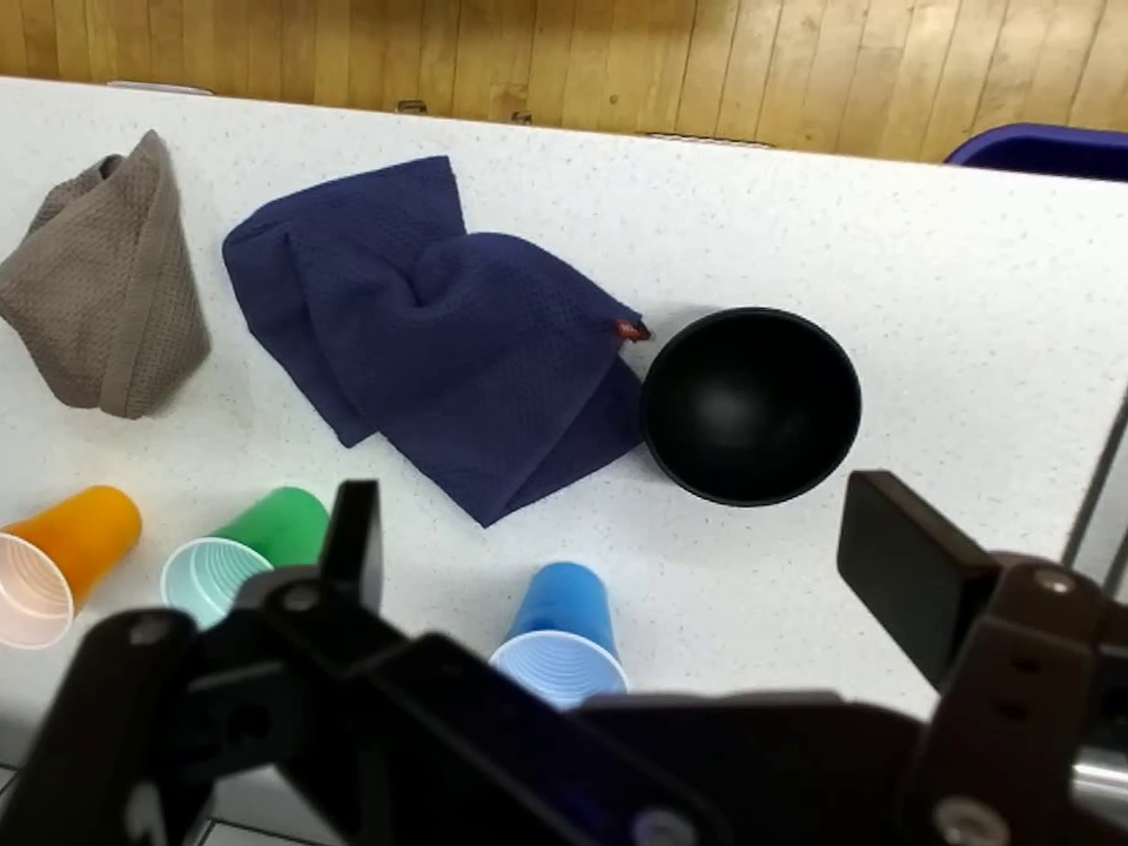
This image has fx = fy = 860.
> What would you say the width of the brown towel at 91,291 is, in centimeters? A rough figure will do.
13 centimeters
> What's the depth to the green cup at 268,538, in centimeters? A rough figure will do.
59 centimeters
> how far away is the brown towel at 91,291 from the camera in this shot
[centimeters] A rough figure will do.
58 centimeters
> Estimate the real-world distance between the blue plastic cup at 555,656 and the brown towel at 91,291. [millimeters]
389 millimeters
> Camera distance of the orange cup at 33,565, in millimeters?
615 millimeters
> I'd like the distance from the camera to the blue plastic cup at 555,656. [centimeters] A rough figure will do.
53 centimeters
